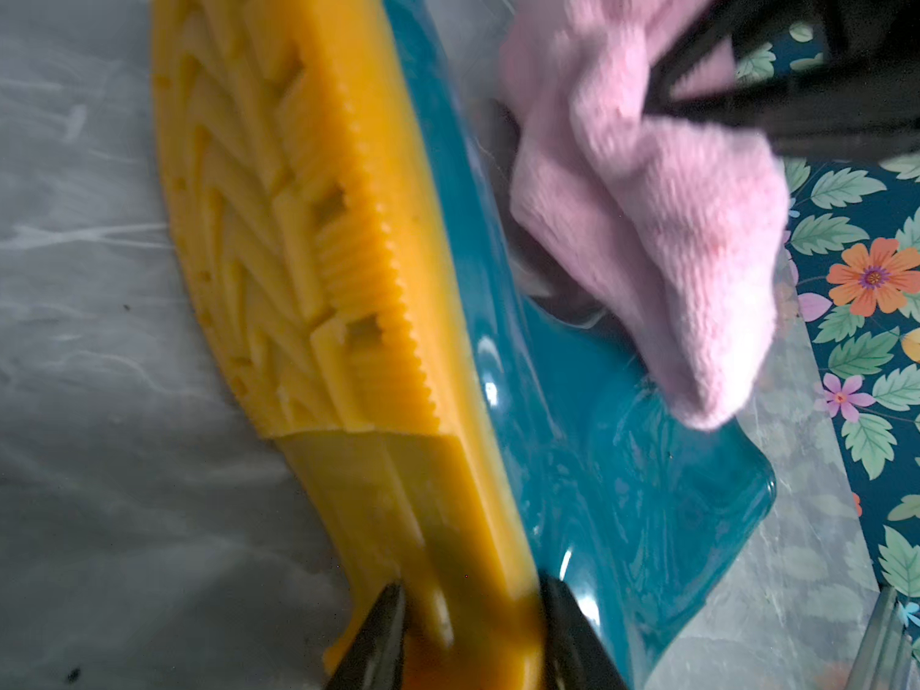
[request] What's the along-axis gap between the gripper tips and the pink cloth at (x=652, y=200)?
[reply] 6.0 centimeters
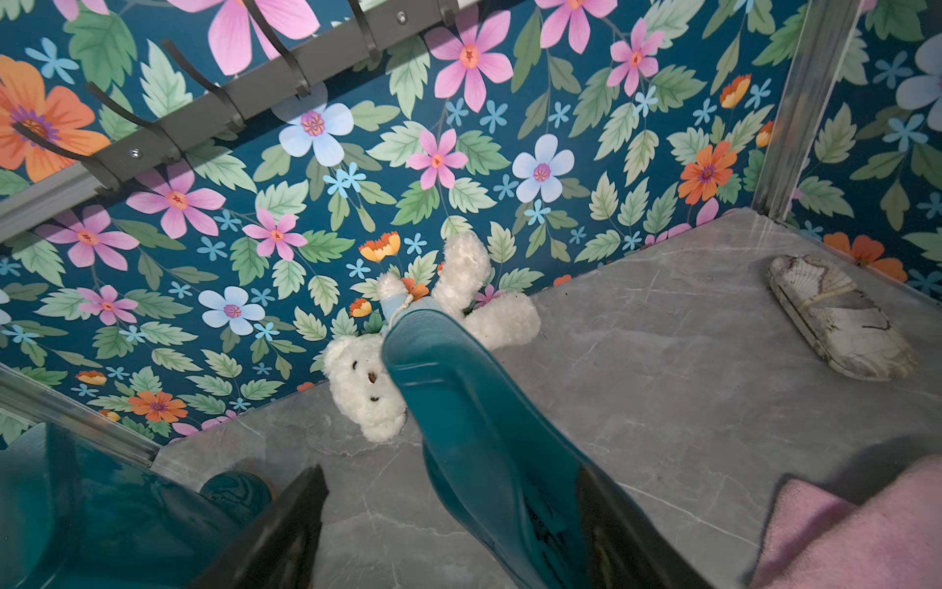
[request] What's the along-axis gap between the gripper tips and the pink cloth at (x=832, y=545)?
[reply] 7.5 centimeters
